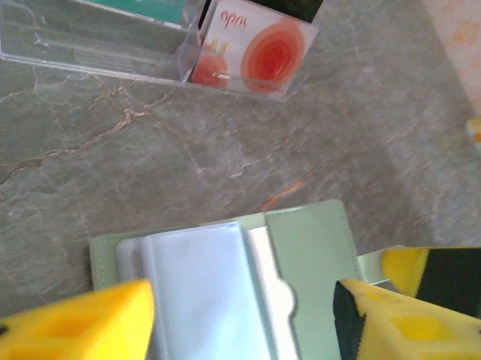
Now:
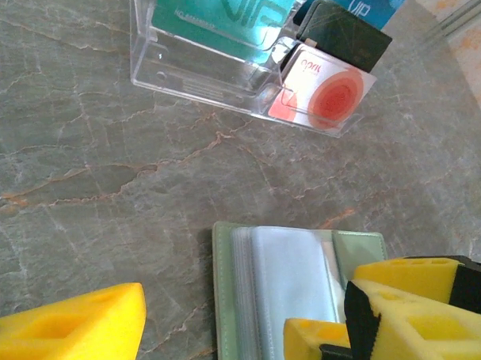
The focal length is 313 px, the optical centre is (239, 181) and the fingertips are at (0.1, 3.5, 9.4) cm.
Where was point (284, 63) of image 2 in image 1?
[202, 18]
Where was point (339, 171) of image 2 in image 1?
[286, 140]
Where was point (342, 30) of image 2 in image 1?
out of view
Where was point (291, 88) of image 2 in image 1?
[214, 48]
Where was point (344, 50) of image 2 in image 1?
out of view
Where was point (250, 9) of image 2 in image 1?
out of view
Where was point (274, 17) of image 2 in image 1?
out of view
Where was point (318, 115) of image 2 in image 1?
[255, 78]
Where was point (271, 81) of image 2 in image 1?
[189, 42]
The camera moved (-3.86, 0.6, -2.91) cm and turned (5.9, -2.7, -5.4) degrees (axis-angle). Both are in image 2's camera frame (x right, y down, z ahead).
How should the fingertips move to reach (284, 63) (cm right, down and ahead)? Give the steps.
Match in image 1: (202, 18)
Lens distortion: small
Corrected for the turn = (202, 18) rotated by (-5.9, 2.7, 5.4) degrees = (231, 56)
Disparity in x = 231 - 284 = -53 px
Pixels from centre = 231 - 239 = -8 px
Depth = (focal length * move right - pixels from centre * move ahead) / disparity = (313 * (-3.86) - (-8) * (-2.91)) / (-53) = (-1208.18 - 23.28) / (-53) = -1231.46 / (-53) = 23.2 cm
Right of the camera = (x - centre x) * depth / focal length = (284 - 239) * 23.2 / 313 = 3.3 cm
Down from the camera = (y - centre y) * depth / focal length = (63 - 181) * 23.2 / 313 = -8.7 cm
Offset = (right, down, depth) - fingertips = (3.3, -8.7, 23.2) - (0.1, 3.5, 9.4) = (3.2, -12.2, 13.8) cm
Between the fingers? no
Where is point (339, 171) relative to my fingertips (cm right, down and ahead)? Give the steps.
Match in image 1: (286, 140)
Lens distortion: small
Corrected for the turn = (286, 140) rotated by (-5.9, 2.7, 5.4) degrees = (303, 178)
Disparity in x = 303 - 339 = -36 px
Pixels from centre = 303 - 239 = 64 px
Depth = (focal length * move right - pixels from centre * move ahead) / disparity = (313 * (-3.86) - 64 * (-2.91)) / (-36) = (-1208.18 - (-186.24)) / (-36) = -1021.94 / (-36) = 28.4 cm
Right of the camera = (x - centre x) * depth / focal length = (339 - 239) * 28.4 / 313 = 9.1 cm
Down from the camera = (y - centre y) * depth / focal length = (171 - 181) * 28.4 / 313 = -0.9 cm
Offset = (right, down, depth) - fingertips = (9.1, -0.9, 28.4) - (0.1, 3.5, 9.4) = (9.0, -4.4, 19.0) cm
Between the fingers? no
